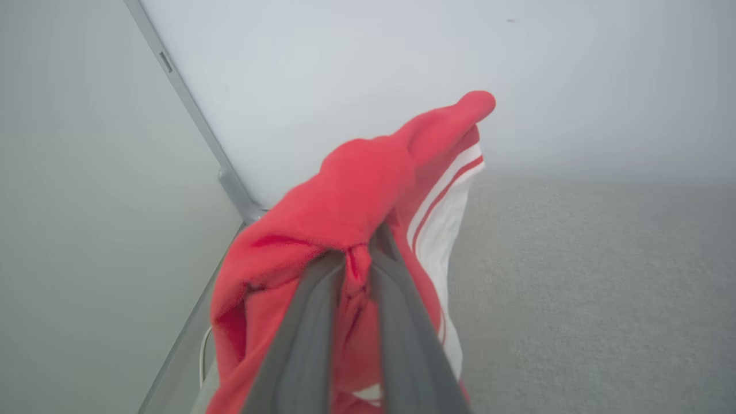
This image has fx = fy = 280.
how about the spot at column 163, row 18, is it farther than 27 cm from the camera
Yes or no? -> yes
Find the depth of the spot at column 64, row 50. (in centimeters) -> about 36.0 cm
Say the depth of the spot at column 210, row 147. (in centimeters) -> about 66.2 cm
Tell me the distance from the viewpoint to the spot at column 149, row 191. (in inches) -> about 20.1 in
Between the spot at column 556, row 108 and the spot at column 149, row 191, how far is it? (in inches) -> about 28.5 in
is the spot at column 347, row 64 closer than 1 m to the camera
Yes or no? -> yes
